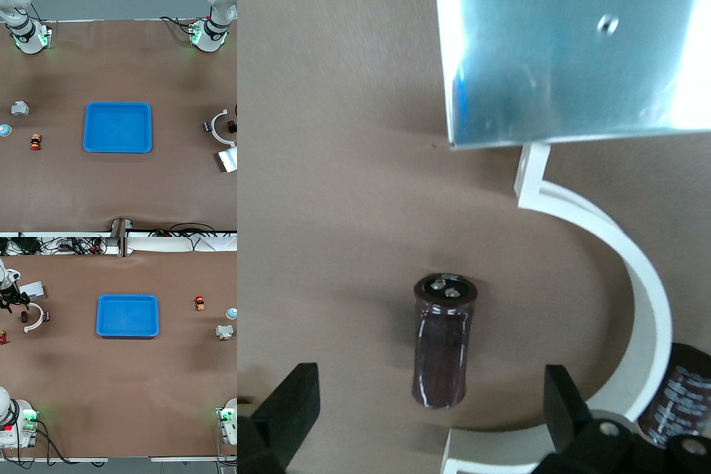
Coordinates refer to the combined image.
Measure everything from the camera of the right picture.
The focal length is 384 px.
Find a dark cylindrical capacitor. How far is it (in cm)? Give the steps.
Position in the image: (443, 340)
Endpoints: (443, 408), (446, 274)
Apparent span = sqrt((446 - 443)^2 + (408 - 274)^2) = 134 px
Physical span ≈ 6.6 cm
Depth = focal length * physical span / apparent span = 384 * 6.6 / 134 = 18.9 cm
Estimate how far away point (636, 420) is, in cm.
20.8
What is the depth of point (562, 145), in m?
0.167
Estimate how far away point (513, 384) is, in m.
0.217
